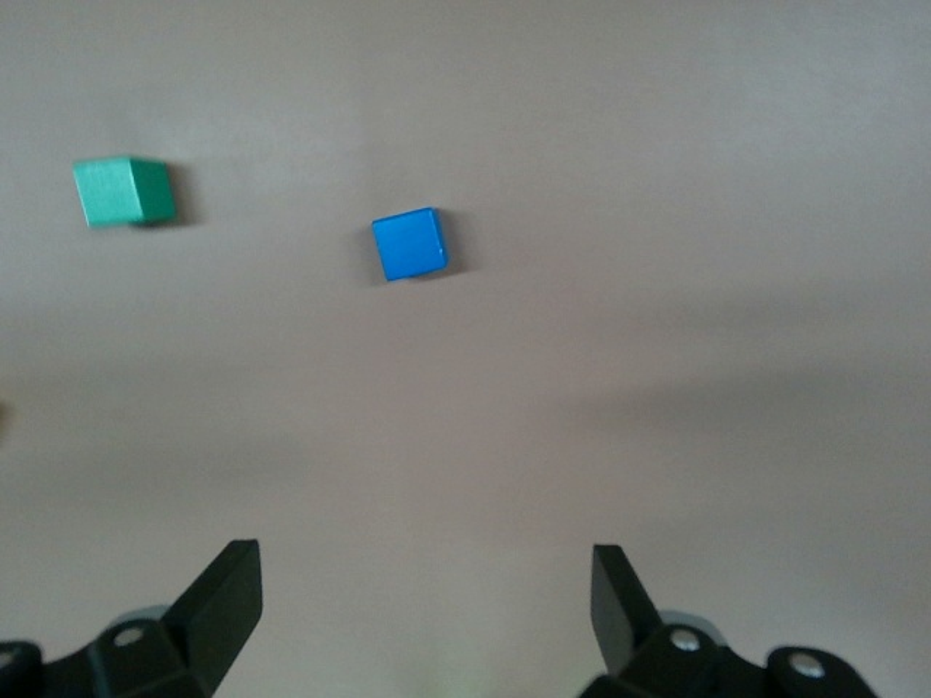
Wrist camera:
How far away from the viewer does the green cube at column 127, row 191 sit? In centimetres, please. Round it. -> 44 centimetres
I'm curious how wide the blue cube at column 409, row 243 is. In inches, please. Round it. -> 2 inches
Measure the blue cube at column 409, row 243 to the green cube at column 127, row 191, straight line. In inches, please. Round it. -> 9 inches
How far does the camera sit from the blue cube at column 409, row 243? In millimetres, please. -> 446 millimetres
